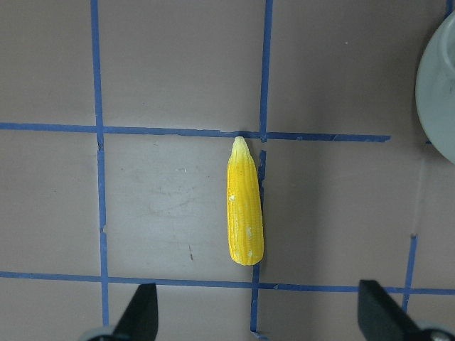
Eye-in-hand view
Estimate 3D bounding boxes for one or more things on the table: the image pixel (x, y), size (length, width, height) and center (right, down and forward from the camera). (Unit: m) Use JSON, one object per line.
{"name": "yellow toy corn", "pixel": [244, 210], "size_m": [0.173, 0.048, 0.051], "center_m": [0.024, 0.042, 0.471]}

